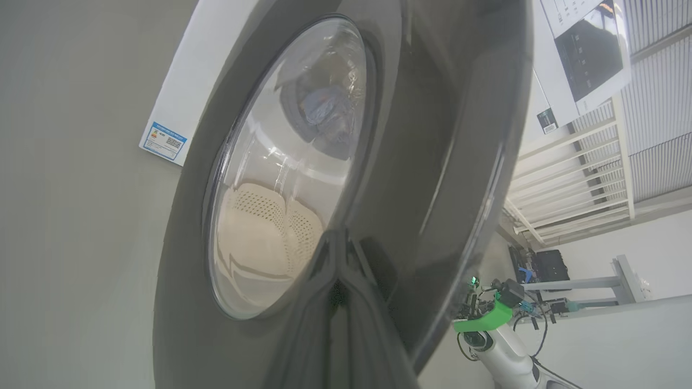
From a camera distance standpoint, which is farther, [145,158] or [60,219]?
[145,158]

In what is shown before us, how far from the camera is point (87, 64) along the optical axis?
0.62 m

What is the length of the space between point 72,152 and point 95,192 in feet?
0.33

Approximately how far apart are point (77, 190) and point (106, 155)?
0.10 meters

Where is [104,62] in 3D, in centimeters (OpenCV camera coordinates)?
(-62.9, -37.8, 64.6)

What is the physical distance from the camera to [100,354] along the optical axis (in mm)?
442

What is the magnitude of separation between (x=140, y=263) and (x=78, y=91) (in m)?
0.44

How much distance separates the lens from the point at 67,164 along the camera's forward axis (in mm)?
527

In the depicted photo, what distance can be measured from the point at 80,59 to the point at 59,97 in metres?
0.14

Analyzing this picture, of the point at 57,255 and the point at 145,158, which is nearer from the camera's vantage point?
the point at 57,255

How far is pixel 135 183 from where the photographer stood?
1.949ft

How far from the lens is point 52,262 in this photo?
0.45 meters

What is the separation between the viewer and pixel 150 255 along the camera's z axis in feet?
1.88

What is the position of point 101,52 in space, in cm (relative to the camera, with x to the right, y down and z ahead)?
(-65.7, -41.9, 66.6)

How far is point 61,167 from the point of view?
0.52 metres

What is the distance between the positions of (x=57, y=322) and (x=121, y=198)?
0.26m

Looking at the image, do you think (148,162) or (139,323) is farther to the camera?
(148,162)

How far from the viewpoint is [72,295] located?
17.74 inches

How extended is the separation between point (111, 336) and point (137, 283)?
4.16 inches

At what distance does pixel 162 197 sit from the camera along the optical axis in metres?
0.63

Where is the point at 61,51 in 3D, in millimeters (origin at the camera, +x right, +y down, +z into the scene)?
(-707, -390, 602)
